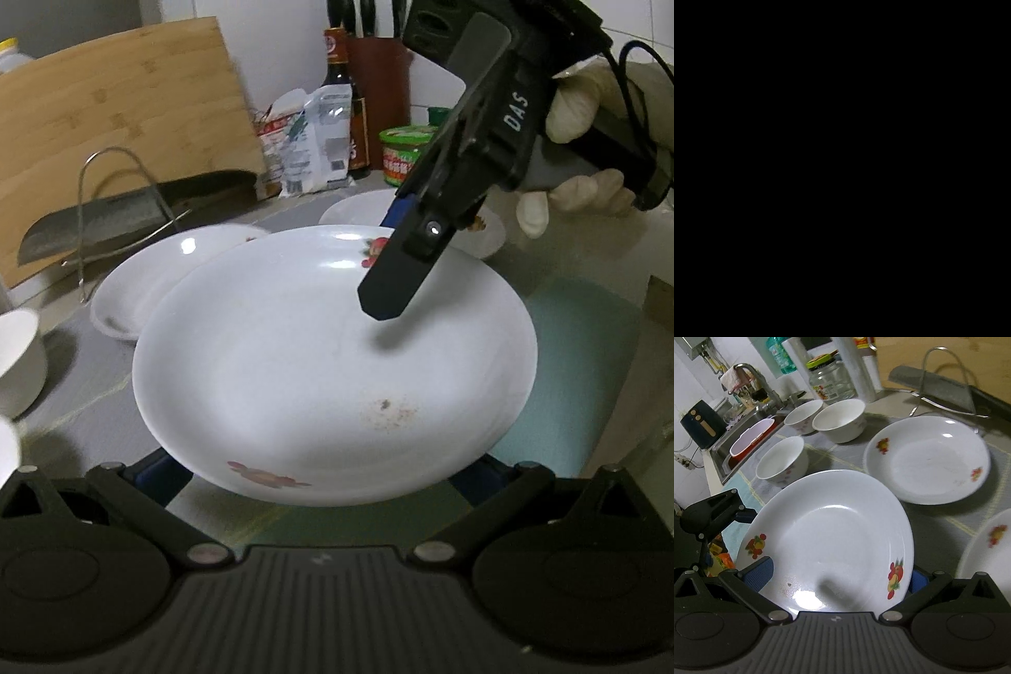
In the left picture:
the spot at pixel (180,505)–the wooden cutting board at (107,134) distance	0.390 m
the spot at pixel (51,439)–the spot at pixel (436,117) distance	0.620 m
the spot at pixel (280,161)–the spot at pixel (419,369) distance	0.432 m
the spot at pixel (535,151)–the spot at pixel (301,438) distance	0.176 m
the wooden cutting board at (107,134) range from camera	0.332 m
